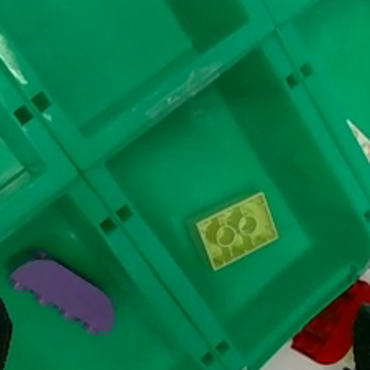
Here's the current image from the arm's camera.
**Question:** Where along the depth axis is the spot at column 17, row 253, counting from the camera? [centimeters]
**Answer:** 36.2 centimeters

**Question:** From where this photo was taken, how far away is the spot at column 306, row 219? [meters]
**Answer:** 0.416 meters

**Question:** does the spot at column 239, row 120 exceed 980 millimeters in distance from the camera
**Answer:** no

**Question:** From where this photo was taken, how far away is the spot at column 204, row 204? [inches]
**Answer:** 15.9 inches

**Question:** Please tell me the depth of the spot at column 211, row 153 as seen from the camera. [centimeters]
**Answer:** 40.3 centimeters

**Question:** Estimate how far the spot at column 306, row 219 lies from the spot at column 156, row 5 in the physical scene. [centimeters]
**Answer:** 16.1 centimeters

